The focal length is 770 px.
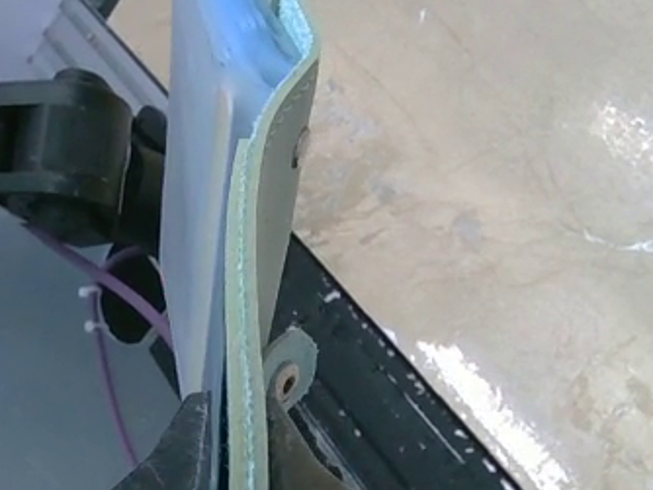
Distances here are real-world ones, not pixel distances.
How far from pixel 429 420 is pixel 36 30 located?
526mm

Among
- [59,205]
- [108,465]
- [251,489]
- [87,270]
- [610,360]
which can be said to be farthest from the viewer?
[87,270]

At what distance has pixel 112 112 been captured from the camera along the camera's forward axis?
0.423m

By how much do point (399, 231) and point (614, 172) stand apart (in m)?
0.112

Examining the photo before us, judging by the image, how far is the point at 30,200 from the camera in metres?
0.406

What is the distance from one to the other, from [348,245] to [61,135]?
17.0cm

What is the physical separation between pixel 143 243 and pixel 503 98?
0.227 metres

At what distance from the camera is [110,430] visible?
1.697 feet

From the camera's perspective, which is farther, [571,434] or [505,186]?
[505,186]

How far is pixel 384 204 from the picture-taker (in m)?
0.439

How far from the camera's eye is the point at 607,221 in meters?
0.364

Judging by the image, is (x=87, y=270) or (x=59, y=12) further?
(x=59, y=12)

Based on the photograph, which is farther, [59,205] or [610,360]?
[59,205]

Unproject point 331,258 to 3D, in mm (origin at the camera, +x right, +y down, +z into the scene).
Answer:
(2, 9, 451)

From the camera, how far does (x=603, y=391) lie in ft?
1.132

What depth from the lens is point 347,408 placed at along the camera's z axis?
0.414 meters

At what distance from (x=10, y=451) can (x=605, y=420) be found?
45.2cm

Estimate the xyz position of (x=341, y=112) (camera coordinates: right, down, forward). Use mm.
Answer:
(8, -79, 475)

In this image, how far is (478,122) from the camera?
417mm

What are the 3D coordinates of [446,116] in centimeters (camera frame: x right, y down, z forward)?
(6.3, -6.8, 43.0)

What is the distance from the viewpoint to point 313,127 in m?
0.485

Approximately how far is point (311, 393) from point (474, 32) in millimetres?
215

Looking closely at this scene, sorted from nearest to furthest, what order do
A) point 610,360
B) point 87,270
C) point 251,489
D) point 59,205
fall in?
1. point 251,489
2. point 610,360
3. point 59,205
4. point 87,270
